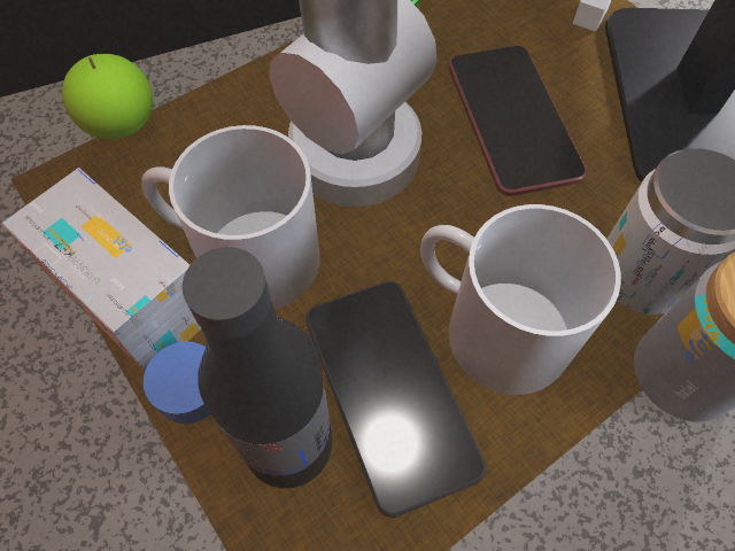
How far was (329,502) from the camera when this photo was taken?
42.1 centimetres

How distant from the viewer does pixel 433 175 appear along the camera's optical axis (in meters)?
0.55

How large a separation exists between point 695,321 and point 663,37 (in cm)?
35.9

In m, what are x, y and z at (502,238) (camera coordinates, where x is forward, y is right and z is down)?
(0.431, 0.090, -0.025)

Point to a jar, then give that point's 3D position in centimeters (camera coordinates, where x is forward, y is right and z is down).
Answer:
(674, 229), at (40.0, 18.9, -2.9)

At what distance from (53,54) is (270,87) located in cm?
46.4

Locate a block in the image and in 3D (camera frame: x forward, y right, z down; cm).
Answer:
[590,13], at (61.9, 21.3, -25.0)

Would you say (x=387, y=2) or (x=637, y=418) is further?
(x=637, y=418)

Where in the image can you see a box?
(108, 265)

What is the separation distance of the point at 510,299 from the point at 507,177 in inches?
4.35

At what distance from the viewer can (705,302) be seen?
37.2 cm

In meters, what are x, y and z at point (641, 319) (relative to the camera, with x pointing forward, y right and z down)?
(0.484, 0.204, 0.033)

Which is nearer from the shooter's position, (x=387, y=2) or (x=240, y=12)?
(x=387, y=2)

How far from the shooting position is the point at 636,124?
1.845 feet

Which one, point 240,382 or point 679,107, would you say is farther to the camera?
point 679,107

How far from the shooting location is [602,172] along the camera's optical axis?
21.64 inches

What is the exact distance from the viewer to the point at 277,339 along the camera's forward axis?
27.2 cm

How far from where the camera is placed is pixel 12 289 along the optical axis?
0.49 meters

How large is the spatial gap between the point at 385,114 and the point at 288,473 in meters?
0.25

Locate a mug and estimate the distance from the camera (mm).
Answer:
[246,200], 507 mm

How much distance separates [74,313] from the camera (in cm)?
48.4
